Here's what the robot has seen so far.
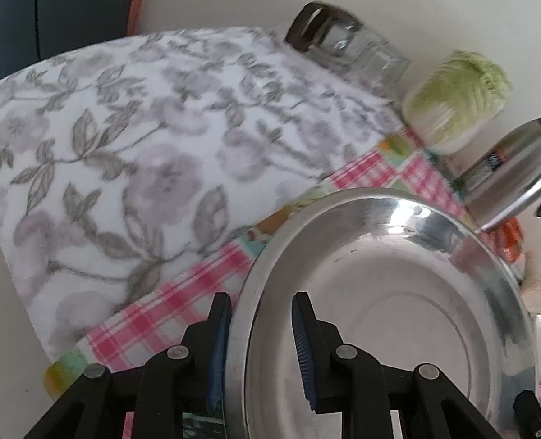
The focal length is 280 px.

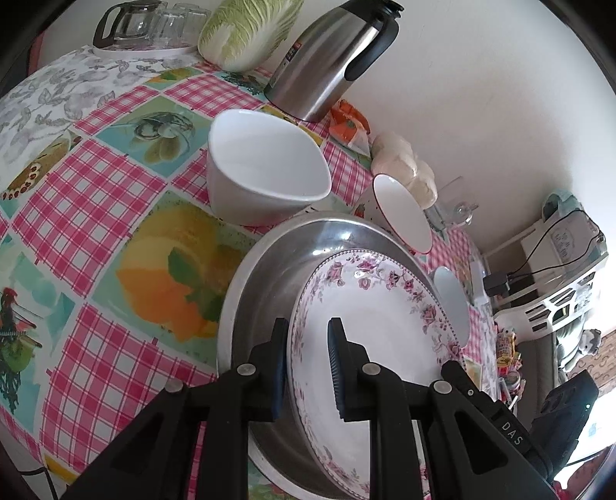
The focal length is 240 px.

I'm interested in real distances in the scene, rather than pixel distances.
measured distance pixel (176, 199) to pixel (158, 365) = 0.136 metres
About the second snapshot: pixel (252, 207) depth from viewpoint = 0.168 metres
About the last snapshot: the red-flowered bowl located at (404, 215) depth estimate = 0.293 metres
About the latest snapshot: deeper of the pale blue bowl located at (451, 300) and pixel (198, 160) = the pale blue bowl located at (451, 300)
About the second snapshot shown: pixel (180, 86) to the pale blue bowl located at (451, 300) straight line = 0.502 metres
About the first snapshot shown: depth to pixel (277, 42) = 0.426 metres
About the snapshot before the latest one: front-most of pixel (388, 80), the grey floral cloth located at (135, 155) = the grey floral cloth located at (135, 155)
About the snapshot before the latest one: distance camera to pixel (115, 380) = 0.061 metres
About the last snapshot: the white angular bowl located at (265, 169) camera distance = 0.236 metres
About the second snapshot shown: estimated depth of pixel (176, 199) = 0.177 metres
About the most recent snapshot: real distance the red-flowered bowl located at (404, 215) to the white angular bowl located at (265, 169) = 0.188 metres
